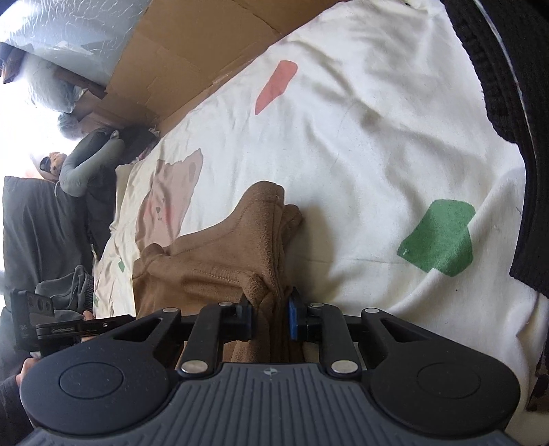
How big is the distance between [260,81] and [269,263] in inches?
9.46

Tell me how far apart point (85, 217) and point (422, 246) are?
873 mm

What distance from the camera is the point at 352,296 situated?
0.417 feet

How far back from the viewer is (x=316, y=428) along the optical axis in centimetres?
3.6

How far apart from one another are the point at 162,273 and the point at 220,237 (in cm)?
7.2

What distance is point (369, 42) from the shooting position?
0.157m

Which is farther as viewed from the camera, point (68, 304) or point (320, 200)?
point (68, 304)

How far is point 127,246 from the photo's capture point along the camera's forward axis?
44.6 centimetres

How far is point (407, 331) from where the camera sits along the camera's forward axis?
0.223 feet

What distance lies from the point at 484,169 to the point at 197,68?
513 millimetres

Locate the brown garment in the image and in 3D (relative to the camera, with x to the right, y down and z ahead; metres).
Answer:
[219,257], at (-0.033, 0.016, 0.157)

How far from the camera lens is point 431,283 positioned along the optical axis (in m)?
0.092

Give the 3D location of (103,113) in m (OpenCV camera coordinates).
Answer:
(-0.546, -0.387, 0.624)

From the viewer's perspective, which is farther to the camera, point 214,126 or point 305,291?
point 214,126

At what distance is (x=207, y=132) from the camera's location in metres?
0.320

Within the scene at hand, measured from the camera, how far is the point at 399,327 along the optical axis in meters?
0.071

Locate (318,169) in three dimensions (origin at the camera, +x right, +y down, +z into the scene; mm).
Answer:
(32, -42, 167)

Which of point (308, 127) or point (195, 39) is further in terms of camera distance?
point (195, 39)
